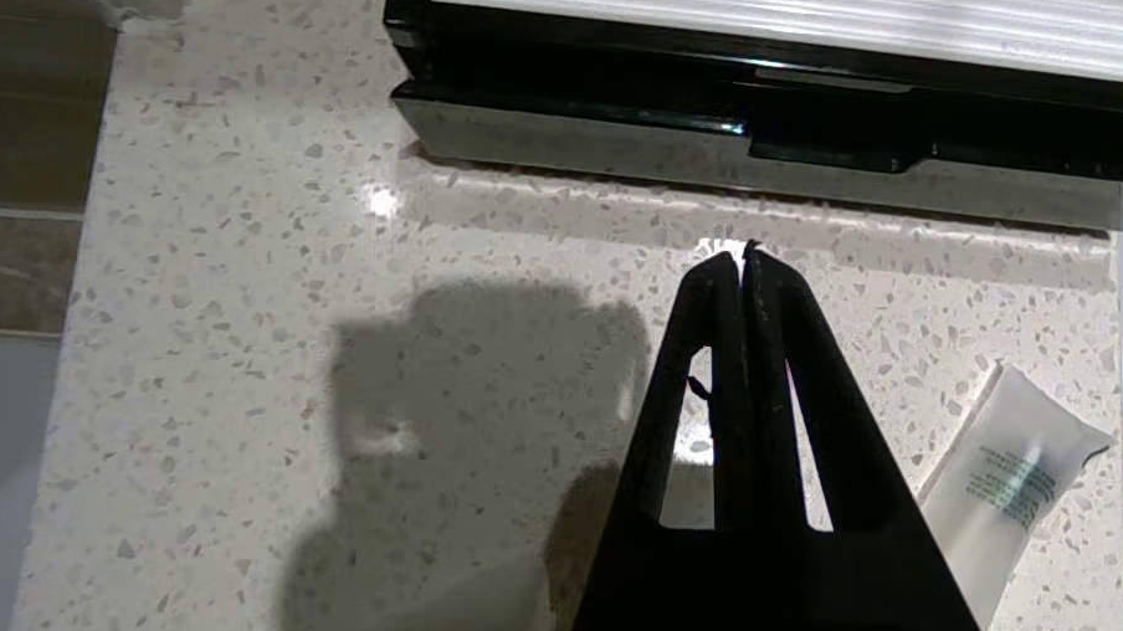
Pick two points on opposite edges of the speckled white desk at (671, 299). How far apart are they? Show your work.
Actual size ≈ 30.6 cm
Opposite edges: (76, 281), (1118, 314)
Size in the image = √((1118 - 76)² + (314 - 281)²) = 1043 px
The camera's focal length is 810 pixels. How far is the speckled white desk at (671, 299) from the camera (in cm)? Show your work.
Distance from the camera = focal length × actual size / size in the image = 810 × 30.6 / 1043 = 23.8 cm
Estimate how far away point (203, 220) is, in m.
0.235
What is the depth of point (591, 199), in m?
0.243
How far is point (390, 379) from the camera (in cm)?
23.1
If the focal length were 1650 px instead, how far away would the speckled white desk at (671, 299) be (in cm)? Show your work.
Distance from the camera = focal length × actual size / size in the image = 1650 × 30.6 / 1043 = 48.4 cm
